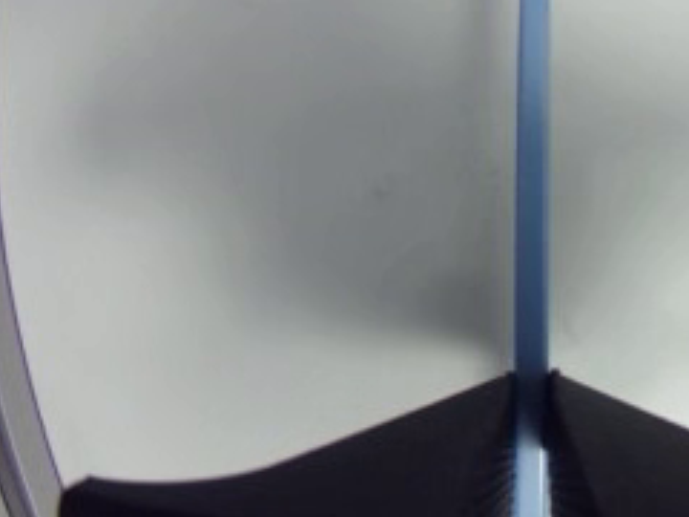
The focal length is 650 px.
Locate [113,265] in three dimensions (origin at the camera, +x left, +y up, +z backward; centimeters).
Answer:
(5.9, -0.2, -15.9)

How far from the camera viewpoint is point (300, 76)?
0.465 ft

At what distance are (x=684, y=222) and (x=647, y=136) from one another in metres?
0.020

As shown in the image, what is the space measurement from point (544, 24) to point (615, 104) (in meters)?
0.023

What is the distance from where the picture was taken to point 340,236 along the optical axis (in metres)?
0.141

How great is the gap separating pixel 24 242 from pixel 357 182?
0.100m

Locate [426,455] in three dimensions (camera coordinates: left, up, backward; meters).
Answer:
(-0.008, -0.021, -0.067)

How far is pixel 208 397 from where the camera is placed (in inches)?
6.04

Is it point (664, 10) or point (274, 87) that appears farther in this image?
point (274, 87)

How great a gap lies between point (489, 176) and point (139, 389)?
101mm

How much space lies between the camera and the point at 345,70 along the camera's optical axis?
13.9cm

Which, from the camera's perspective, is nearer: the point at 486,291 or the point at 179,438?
the point at 486,291

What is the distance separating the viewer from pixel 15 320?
0.560 feet

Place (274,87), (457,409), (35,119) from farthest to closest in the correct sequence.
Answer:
(35,119)
(274,87)
(457,409)

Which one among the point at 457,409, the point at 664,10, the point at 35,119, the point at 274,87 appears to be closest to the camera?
the point at 457,409

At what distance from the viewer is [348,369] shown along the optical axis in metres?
0.142

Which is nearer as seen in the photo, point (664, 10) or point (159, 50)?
point (664, 10)

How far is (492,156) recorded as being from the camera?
0.130 meters

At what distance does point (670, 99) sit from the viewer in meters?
0.119

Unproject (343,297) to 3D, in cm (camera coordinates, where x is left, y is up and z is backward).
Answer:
(0.0, -0.8, -14.2)

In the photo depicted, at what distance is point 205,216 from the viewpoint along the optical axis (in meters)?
0.150

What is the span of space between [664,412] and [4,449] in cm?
16.6

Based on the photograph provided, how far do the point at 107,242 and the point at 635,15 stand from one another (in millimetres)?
135
